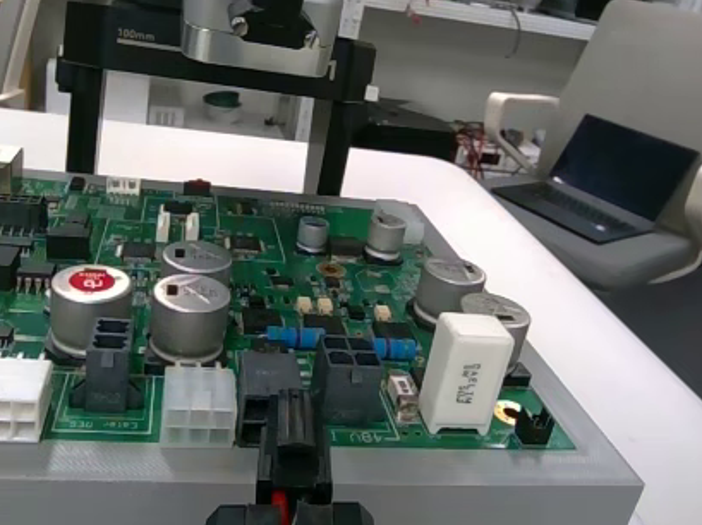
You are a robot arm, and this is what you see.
Input: In the actual world, the white connector block at (x=465, y=373) is how far from the green circuit board at (x=277, y=275) (mm)? Number only.
Output: 83
Input: Would you say the green circuit board or the white connector block at (x=465, y=373) is farther from the camera?
Output: green circuit board
Input: What width must the gripper clear to close on the white connector block at (x=465, y=373) (mm)? Number only.
Output: 16
Input: Length of the white connector block at (x=465, y=373) (longest side) (mm)? Number only.
Output: 25
